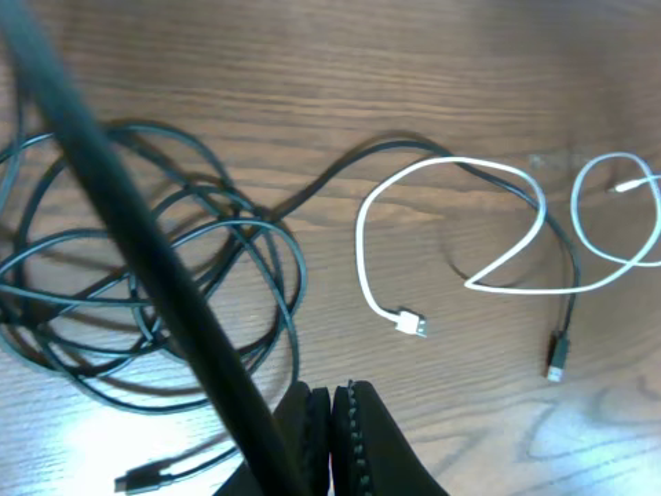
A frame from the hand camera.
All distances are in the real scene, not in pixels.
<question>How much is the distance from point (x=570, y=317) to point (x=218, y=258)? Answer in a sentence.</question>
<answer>The distance of point (x=570, y=317) from point (x=218, y=258) is about 33.1 cm.</answer>
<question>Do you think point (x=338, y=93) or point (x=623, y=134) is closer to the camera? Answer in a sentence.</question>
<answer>Comparing point (x=338, y=93) and point (x=623, y=134), the smaller distance from the camera belongs to point (x=338, y=93).</answer>
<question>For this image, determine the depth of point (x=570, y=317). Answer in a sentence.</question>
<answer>The photo places point (x=570, y=317) at a depth of 41.7 cm.</answer>
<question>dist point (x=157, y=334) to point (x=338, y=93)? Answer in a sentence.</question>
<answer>A string stretched from point (x=157, y=334) to point (x=338, y=93) would measure 19.9 cm.</answer>
